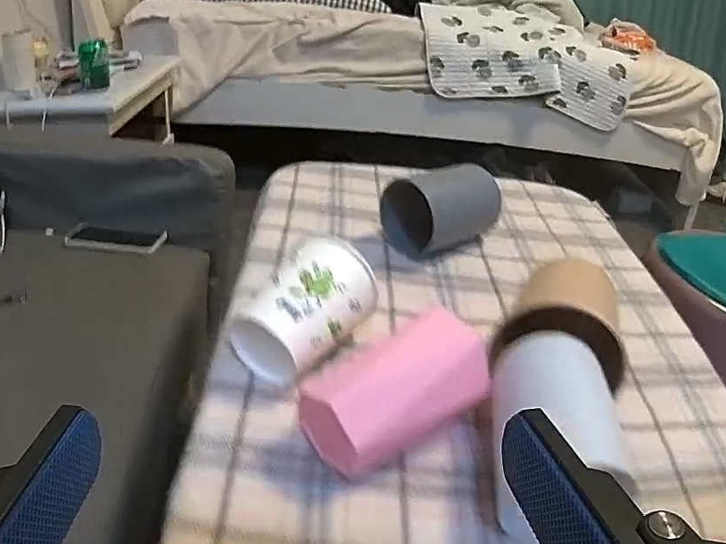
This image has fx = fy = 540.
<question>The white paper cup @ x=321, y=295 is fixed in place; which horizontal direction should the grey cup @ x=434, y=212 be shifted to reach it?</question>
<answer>left</answer>
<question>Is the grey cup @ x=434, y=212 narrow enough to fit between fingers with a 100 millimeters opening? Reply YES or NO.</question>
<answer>YES</answer>
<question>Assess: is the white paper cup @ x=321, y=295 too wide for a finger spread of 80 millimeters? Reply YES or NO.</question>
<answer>NO</answer>
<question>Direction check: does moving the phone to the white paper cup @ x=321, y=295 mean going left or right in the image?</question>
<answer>right</answer>
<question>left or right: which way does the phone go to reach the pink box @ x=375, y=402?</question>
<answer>right</answer>
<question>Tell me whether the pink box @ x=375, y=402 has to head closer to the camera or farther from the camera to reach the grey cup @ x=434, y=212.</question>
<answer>farther</answer>
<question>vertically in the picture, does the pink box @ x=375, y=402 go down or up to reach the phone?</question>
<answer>up</answer>
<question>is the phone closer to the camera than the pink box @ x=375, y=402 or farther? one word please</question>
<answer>farther</answer>
